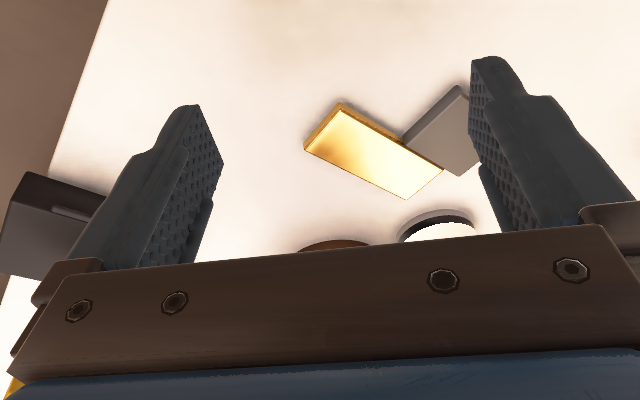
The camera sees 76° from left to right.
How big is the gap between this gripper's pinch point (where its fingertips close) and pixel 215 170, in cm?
5.0

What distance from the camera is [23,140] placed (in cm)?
53.8

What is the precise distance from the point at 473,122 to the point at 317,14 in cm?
9.5

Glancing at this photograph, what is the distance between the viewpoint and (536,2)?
0.195 metres

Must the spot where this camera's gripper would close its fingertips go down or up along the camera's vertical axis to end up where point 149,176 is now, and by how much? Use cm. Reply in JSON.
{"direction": "down", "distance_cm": 2.4}

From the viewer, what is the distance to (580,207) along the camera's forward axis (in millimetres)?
78

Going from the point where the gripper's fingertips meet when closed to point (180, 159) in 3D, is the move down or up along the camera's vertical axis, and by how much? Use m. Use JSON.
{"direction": "down", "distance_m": 0.018}

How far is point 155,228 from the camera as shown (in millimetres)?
111

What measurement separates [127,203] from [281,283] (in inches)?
2.45

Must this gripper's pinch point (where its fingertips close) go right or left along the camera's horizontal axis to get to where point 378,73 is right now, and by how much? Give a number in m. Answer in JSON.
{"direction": "right", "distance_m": 0.026}

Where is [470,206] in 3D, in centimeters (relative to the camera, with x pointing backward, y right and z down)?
(-30.6, 11.3, 0.5)

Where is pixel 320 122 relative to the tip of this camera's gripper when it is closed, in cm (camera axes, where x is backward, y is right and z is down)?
(-8.3, -0.5, -1.4)

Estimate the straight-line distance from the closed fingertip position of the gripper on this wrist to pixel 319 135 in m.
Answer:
0.082

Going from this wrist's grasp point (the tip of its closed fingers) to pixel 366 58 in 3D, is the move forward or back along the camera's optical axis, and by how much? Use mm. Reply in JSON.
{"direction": "forward", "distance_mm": 58}

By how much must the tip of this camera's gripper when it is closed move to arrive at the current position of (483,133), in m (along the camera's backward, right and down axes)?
(0.022, 0.046, 0.010)

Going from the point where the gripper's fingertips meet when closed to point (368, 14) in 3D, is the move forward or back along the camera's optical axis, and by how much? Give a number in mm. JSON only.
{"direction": "forward", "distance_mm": 41}

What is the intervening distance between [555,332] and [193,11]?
187 millimetres

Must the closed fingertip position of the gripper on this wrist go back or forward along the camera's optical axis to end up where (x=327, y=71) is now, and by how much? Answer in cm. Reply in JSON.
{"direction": "forward", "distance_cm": 6.1}

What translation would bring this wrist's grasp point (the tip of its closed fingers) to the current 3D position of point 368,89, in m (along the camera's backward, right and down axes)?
(-0.072, 0.021, -0.030)

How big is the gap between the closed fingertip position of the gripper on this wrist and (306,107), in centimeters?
8.0
